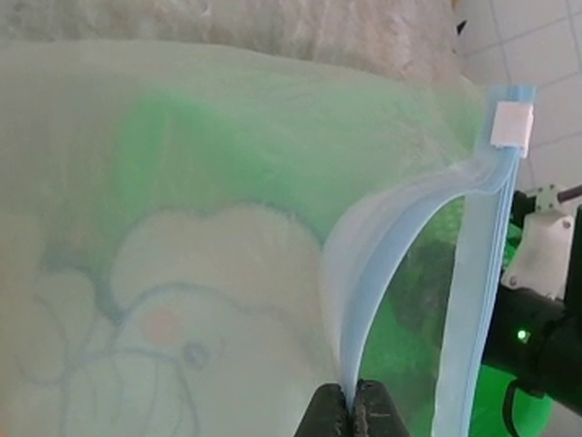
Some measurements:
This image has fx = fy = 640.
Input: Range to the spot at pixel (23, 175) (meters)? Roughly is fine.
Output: Approx. 0.32 m
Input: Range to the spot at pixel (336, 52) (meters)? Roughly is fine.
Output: Approx. 0.57 m
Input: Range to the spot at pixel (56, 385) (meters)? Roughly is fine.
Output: Approx. 0.29 m
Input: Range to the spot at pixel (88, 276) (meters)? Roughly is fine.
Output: Approx. 0.31 m
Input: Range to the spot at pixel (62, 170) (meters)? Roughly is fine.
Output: Approx. 0.32 m
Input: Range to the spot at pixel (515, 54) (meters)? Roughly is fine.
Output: Approx. 0.79 m
